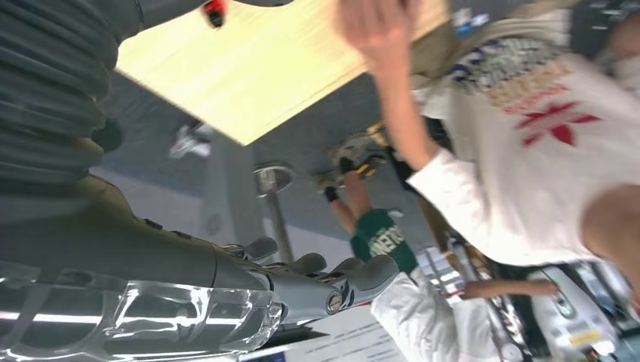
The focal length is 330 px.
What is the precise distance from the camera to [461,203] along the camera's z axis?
64.9 cm

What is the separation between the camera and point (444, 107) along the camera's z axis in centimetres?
83.2

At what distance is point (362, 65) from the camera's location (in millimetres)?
465

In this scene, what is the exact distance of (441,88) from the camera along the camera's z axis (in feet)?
2.67

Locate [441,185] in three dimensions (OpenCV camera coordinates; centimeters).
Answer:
(24.5, -0.1, 64.8)

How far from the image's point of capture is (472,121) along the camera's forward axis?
73.3cm

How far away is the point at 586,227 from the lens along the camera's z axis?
1.779ft

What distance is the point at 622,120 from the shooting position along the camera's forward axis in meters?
0.59

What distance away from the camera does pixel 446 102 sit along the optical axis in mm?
820

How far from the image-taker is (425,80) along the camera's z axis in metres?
0.84

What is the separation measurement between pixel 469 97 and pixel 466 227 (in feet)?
1.01

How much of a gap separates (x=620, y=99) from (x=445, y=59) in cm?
35.7

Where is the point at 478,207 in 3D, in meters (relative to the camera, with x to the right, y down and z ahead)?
(0.318, 0.045, 0.644)

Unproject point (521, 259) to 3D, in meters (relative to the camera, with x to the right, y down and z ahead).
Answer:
(0.386, 0.142, 0.616)
